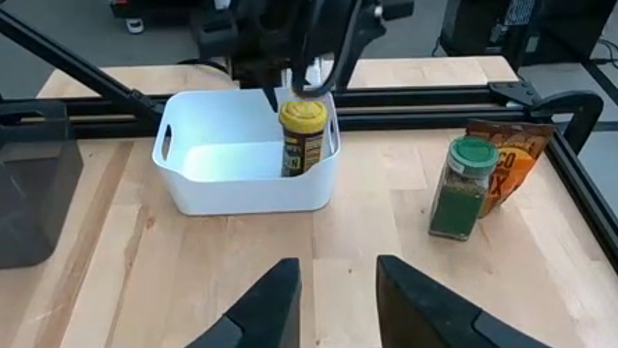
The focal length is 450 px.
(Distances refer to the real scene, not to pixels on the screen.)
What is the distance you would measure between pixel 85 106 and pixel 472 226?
0.533 m

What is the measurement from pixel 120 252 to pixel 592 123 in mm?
623

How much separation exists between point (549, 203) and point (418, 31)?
89.75 inches

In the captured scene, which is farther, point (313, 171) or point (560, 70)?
point (560, 70)

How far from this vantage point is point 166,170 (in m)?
0.456

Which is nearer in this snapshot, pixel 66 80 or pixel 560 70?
pixel 66 80

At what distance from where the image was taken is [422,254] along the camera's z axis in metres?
0.470

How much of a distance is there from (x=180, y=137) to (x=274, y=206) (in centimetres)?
15.3

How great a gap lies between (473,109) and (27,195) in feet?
1.912

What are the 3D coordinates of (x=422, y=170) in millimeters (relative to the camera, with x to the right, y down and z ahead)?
(139, -4, 563)

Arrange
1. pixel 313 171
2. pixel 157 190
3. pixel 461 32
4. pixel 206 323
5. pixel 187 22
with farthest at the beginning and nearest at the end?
1. pixel 187 22
2. pixel 461 32
3. pixel 157 190
4. pixel 313 171
5. pixel 206 323

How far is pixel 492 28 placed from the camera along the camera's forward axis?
6.830ft

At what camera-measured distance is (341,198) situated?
52.9cm

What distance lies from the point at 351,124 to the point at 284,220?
7.30 inches

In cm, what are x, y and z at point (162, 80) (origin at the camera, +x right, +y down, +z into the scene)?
(-23.5, -14.9, 71.8)

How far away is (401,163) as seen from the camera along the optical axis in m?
0.572

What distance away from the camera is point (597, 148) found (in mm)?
1907

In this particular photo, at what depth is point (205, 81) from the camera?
0.715 metres

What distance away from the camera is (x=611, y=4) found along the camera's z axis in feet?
7.364

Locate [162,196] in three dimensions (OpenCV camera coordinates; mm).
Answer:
(-176, 28, 532)

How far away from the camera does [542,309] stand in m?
0.423

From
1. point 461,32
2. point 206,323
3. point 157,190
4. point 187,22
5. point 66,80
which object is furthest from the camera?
point 187,22

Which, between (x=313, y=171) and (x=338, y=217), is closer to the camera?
(x=313, y=171)
